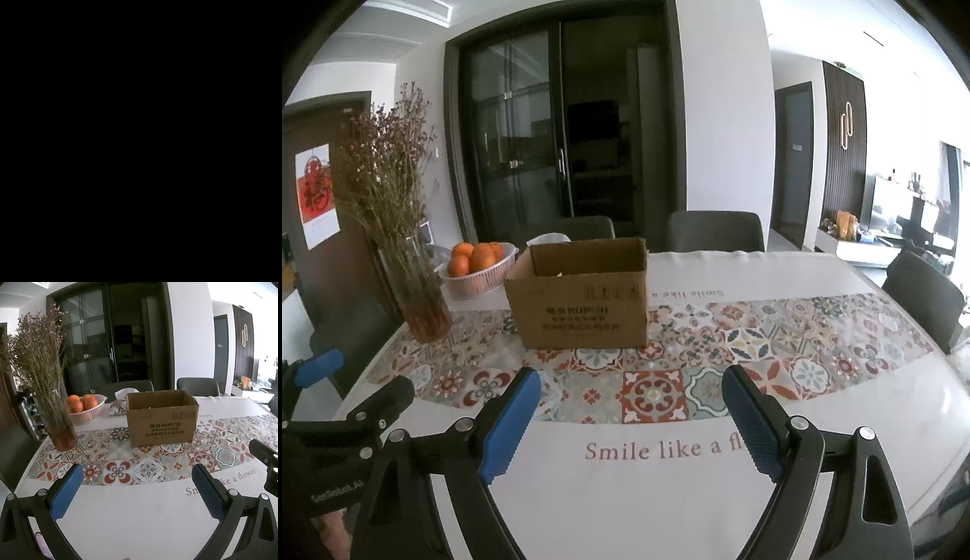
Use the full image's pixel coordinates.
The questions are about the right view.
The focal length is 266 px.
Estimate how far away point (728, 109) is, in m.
1.21
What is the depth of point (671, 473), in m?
0.27
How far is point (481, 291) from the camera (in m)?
0.66
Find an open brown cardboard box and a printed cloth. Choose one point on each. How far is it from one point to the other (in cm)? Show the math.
Open brown cardboard box: pixel (583, 298), depth ≈ 40.8 cm
Printed cloth: pixel (661, 483), depth ≈ 25.6 cm
Difference in the image plane ≈ 24.3 cm
Depth difference = 40.8 - 25.6 = 15.2 cm
Straight-line distance = √(difference in the image plane² + depth difference²) = √(24.3² + 15.2²) = 28.7 cm
